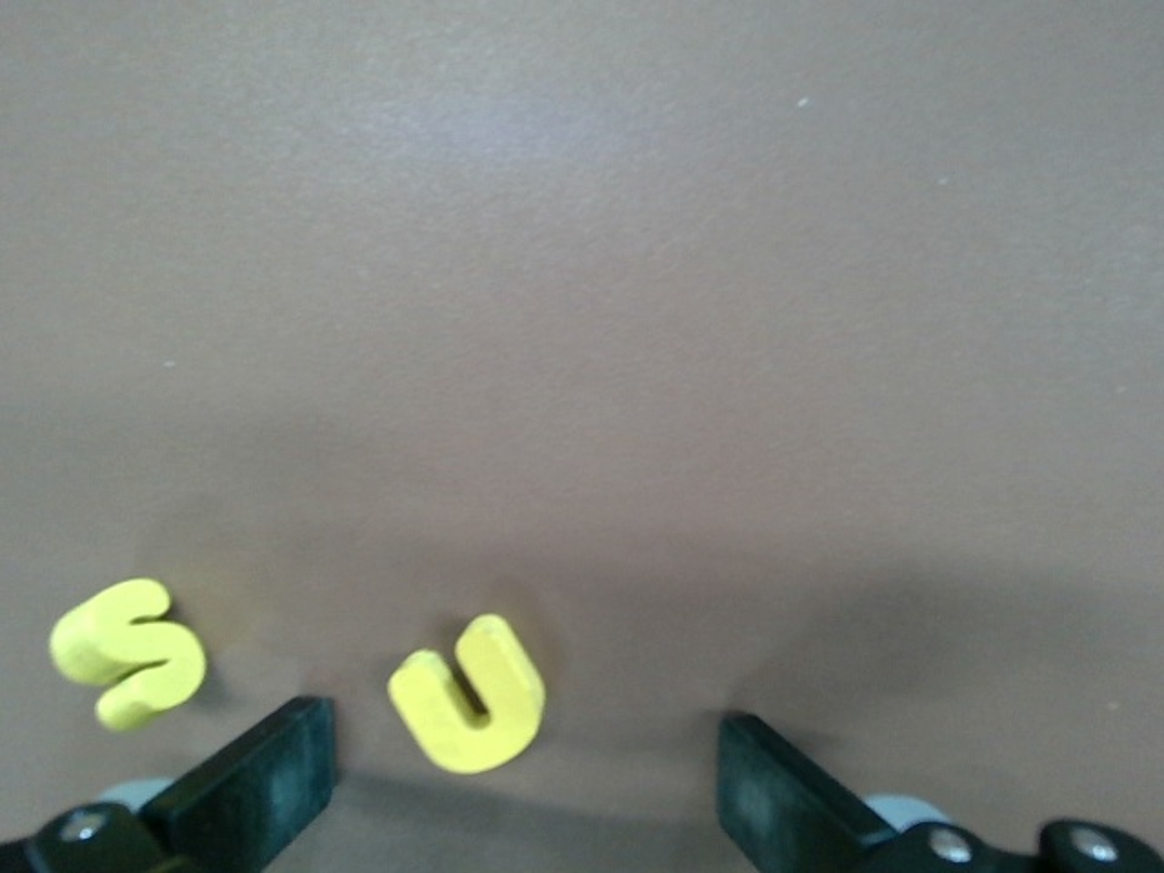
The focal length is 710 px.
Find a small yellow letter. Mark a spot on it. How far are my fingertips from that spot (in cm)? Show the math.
Where the fingertips would meet: at (540, 695), depth ≈ 16.4 cm
Small yellow letter: at (111, 641), depth ≈ 12.3 cm
Forward = object depth - fingertip depth = 12.3 - 16.4 = -4.1 cm
Right of the fingertips ≈ -7.3 cm
Down from the fingertips ≈ -2.4 cm
Total distance = sqrt(forward^2 + right^2 + down^2) = sqrt((-4.1)^2 + (-7.3)^2 + (-2.4)^2) = 8.7 cm
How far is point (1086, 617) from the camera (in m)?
0.126
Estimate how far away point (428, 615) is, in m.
0.134
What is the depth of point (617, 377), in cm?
12.7
